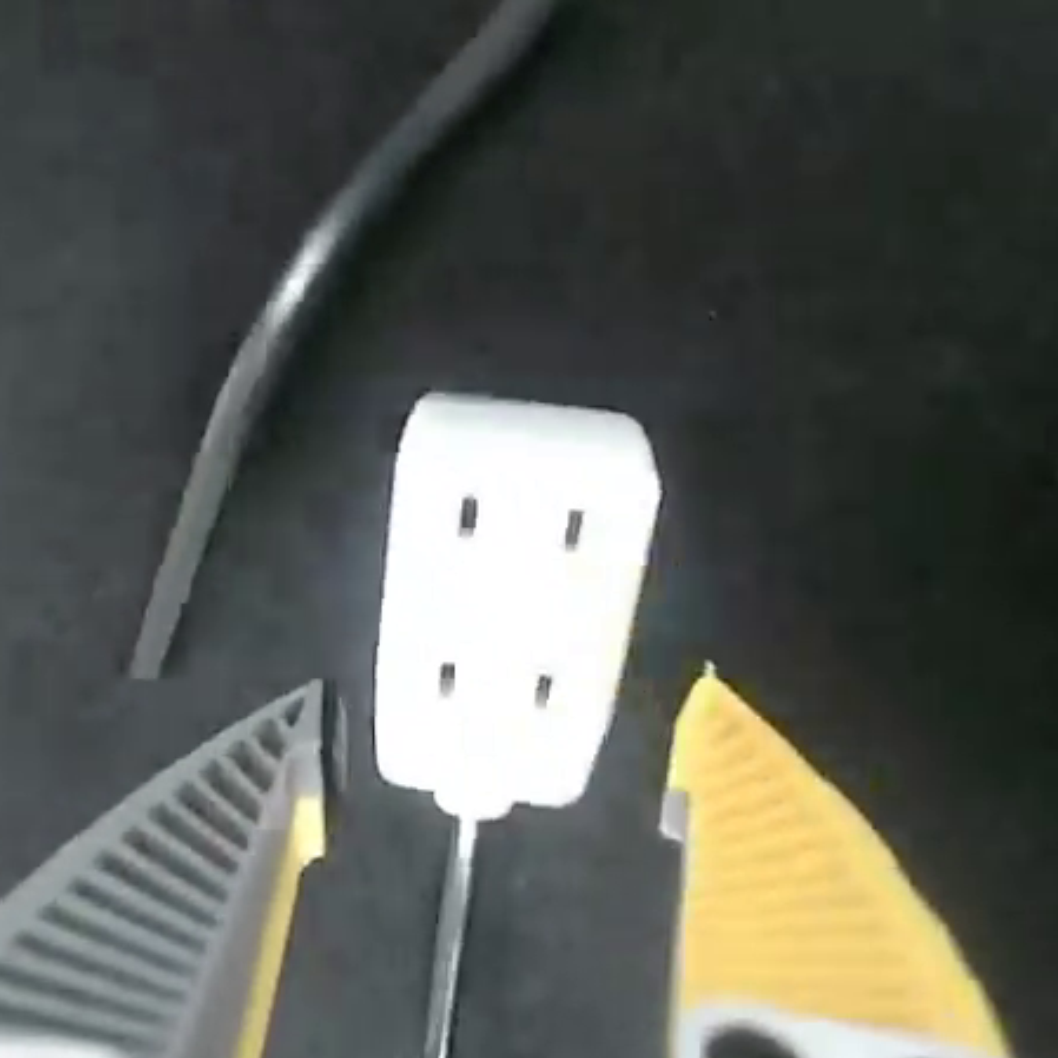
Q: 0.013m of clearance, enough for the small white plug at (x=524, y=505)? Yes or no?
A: No.
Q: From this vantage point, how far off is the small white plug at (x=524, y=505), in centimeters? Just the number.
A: 11.5
